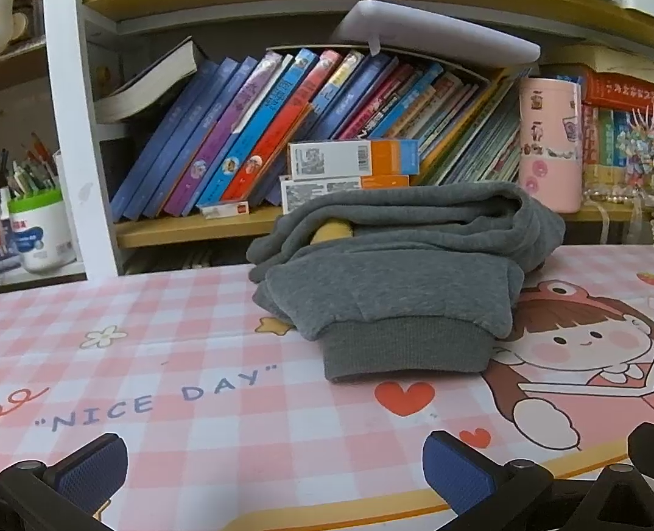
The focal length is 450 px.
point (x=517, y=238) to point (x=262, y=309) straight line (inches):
8.2
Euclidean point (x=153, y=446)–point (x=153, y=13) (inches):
21.1
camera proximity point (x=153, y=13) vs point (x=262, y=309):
point (x=262, y=309)
